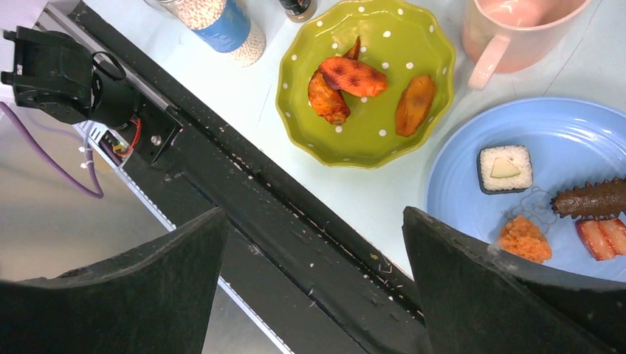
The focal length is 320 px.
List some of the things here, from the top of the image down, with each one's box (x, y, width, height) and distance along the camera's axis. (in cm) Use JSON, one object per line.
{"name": "pink mug", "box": [462, 0, 129, 90], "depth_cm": 25.1}
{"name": "jar with blue label", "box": [158, 0, 108, 66], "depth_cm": 33.9}
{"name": "green polka dot plate", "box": [276, 0, 179, 168], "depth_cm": 34.4}
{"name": "roasted sweet potato slice", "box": [396, 75, 40, 62], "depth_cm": 31.8}
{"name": "blue plate", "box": [426, 97, 200, 185], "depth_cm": 28.5}
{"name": "sushi roll", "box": [478, 145, 55, 50], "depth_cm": 28.2}
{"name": "brown sea cucumber", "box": [550, 177, 76, 43], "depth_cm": 25.7}
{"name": "orange minced food", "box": [498, 215, 54, 48], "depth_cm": 25.9}
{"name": "red meat slice", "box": [576, 220, 40, 41], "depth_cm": 26.6}

